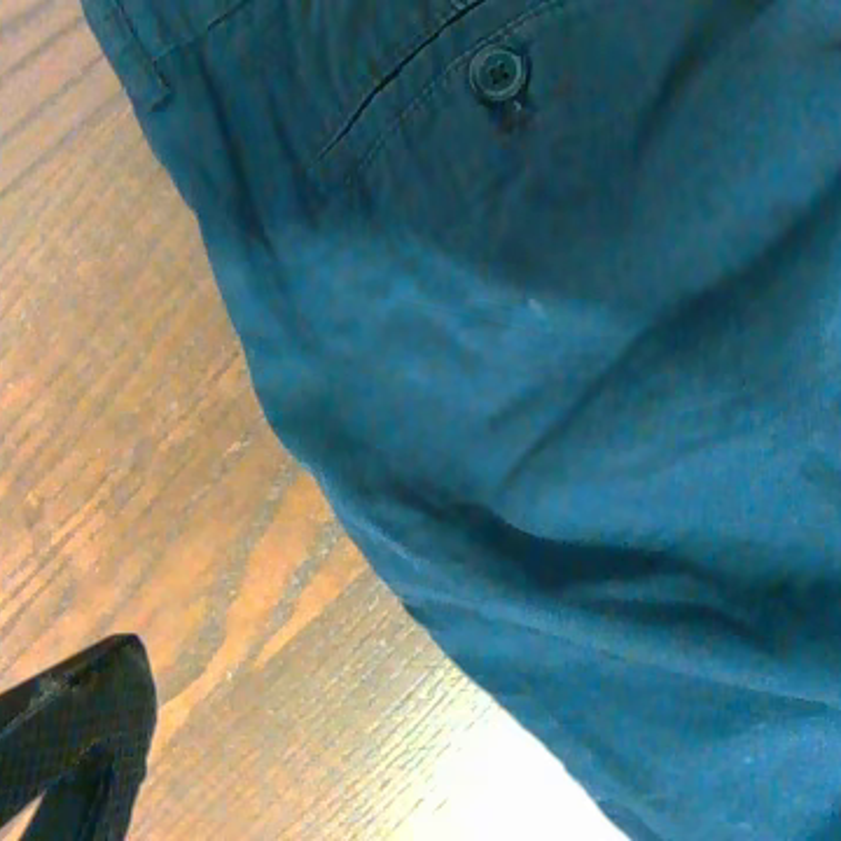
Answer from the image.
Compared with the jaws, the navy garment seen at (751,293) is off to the right.
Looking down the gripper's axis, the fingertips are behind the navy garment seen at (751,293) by 10.6 cm.
